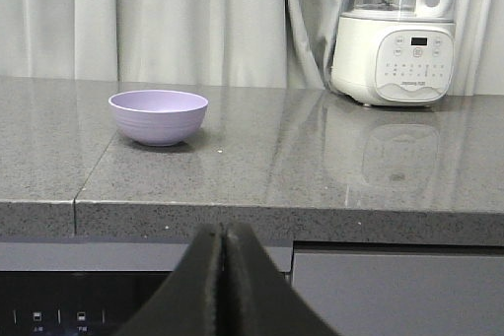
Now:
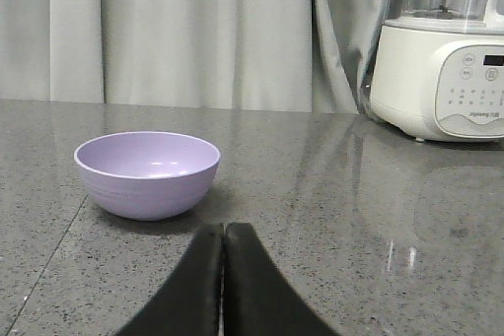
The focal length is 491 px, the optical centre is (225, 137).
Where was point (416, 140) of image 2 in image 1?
[364, 106]
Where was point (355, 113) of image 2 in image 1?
[322, 89]
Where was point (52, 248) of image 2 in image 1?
[98, 157]
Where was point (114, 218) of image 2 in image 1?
[135, 144]
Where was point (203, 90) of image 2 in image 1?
[198, 70]
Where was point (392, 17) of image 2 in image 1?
[347, 10]
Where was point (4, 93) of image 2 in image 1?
[37, 73]
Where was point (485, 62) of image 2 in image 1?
[412, 43]
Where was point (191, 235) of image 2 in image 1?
[189, 153]
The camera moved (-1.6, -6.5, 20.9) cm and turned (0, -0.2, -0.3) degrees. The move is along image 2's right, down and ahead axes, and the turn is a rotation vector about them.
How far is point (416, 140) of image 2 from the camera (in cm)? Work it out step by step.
Same point in image 1: (364, 106)
Lens distortion: small
Without the rotation = (364, 106) rotated by (0, 0.2, 0.3) degrees = (366, 107)
Parallax in x = 366 − 416 = -50 px
Pixels from centre = 366 − 225 = 141 px
Depth = (focal length × move right − pixels from centre × move ahead) ÷ parallax = (491 × (-1.6) − 141 × 20.9) ÷ (-50) = (-785.6 − 2946.9) ÷ (-50) = -3732.5 ÷ (-50) = 74.7 cm
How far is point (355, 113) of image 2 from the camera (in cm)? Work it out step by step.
Same point in image 1: (322, 89)
Lens distortion: small
Without the rotation = (322, 89) rotated by (0, 0.2, 0.3) degrees = (324, 89)
Parallax in x = 324 − 355 = -31 px
Pixels from centre = 324 − 225 = 99 px
Depth = (focal length × move right − pixels from centre × move ahead) ÷ parallax = (491 × (-1.6) − 99 × 20.9) ÷ (-31) = (-785.6 − 2069.1) ÷ (-31) = -2854.7 ÷ (-31) = 92.1 cm
